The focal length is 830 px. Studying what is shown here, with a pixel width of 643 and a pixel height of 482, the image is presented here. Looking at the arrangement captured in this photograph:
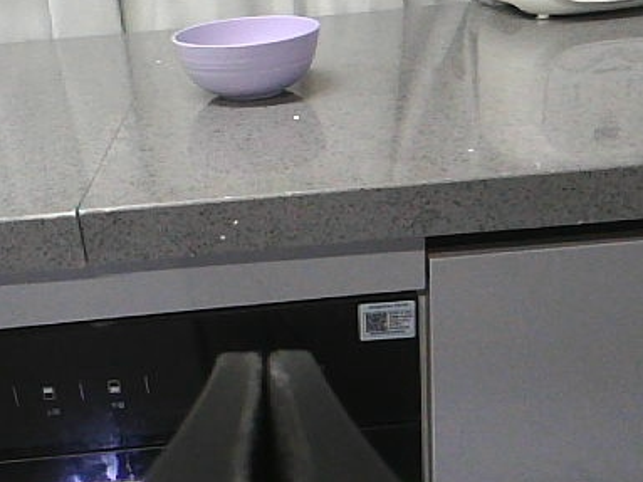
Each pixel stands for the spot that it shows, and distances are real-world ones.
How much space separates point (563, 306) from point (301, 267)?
184 mm

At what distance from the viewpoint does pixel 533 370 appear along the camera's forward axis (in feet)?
2.027

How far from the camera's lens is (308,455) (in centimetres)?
9.0

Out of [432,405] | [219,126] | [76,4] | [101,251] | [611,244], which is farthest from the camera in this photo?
[76,4]

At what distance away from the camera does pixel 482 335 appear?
1.980 feet

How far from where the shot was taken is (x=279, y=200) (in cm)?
53.3

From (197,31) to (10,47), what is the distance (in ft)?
1.346

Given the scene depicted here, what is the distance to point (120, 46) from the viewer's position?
3.357 ft

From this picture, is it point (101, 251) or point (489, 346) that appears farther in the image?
point (489, 346)

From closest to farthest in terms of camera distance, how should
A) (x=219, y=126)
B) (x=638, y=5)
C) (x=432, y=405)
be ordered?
(x=432, y=405), (x=219, y=126), (x=638, y=5)

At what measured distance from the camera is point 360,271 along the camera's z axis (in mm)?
579

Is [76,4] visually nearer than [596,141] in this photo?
No

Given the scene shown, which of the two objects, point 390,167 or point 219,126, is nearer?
point 390,167

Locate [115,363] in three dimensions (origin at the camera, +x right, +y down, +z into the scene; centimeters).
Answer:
(-14.7, 8.8, 59.5)

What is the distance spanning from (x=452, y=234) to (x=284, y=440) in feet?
1.524

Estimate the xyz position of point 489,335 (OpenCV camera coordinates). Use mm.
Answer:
(118, 66, 604)

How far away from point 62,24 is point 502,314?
0.765m

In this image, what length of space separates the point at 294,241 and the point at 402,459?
0.210m

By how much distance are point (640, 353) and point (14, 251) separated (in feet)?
1.433

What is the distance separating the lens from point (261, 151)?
611 millimetres

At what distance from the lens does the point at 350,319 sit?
23.47 inches

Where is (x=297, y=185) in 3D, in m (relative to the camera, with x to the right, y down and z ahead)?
(-0.015, -0.036, 0.543)

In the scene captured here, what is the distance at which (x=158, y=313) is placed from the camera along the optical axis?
0.583 meters
